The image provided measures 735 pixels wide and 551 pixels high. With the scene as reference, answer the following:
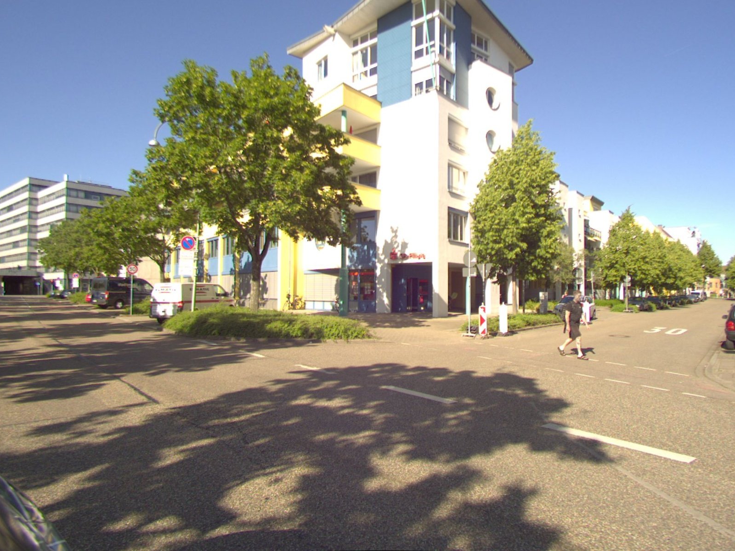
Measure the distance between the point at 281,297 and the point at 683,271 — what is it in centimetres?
5162

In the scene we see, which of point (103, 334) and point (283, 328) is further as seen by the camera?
point (103, 334)

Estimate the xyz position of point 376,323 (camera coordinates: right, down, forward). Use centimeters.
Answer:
(45, 224, 2205)

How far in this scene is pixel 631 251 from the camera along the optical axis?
4076 cm

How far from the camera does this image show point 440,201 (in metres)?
25.9

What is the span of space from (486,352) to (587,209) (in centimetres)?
6097

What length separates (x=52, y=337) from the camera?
16.1 metres

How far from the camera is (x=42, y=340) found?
1537 centimetres

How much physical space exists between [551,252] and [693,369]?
1130 cm

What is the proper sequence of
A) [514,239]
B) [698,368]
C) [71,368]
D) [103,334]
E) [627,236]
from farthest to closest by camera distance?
[627,236], [514,239], [103,334], [698,368], [71,368]

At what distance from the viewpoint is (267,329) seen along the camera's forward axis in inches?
593

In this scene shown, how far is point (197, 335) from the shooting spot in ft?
52.6

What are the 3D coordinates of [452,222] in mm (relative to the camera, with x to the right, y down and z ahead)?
(5147, -3085, 27348)

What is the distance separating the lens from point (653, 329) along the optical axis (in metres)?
21.2

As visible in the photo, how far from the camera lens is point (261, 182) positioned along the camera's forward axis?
16.0 metres

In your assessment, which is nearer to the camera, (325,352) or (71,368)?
(71,368)

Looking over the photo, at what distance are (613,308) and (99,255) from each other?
5240cm

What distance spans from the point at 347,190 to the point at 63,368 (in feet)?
38.0

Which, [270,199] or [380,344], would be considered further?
[270,199]

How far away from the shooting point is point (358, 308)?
96.5 feet

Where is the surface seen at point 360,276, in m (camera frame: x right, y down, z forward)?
(-0.41, 0.06, 29.47)

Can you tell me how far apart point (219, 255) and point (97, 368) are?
108ft

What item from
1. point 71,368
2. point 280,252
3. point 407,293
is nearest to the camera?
point 71,368
